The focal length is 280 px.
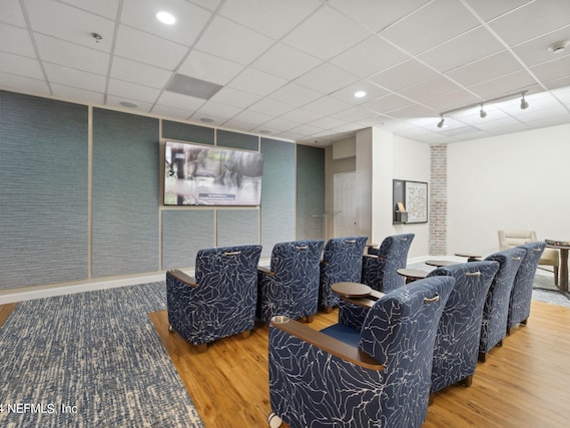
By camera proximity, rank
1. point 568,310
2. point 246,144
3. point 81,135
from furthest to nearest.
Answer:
point 246,144, point 81,135, point 568,310

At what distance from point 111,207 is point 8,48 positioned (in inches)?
90.5

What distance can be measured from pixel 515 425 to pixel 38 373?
131 inches

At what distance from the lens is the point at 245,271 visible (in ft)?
8.37

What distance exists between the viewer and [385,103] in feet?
14.2

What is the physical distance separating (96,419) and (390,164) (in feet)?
19.8

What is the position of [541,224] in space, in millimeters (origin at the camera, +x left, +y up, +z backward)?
(-5139, -200, -5500)

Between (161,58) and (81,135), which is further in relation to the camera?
(81,135)

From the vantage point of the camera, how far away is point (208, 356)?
7.94 ft

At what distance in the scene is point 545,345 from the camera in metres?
2.65

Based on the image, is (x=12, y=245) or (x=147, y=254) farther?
(x=147, y=254)

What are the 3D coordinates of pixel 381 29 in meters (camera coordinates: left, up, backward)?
(-0.88, 1.68, -2.52)

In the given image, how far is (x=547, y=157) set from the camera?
5.41 meters

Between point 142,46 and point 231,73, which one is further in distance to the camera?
point 231,73

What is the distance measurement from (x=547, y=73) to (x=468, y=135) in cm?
303

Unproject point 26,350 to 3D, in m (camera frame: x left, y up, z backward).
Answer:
(2.30, -1.21, -2.50)

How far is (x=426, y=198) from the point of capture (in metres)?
7.06

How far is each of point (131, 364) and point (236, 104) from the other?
3.68 metres

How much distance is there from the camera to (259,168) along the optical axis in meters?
5.97

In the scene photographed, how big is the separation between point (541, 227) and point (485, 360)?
475 centimetres

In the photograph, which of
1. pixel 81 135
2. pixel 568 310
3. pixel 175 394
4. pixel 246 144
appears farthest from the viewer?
pixel 246 144

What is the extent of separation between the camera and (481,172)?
637cm

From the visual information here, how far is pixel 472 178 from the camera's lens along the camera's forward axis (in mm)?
6519
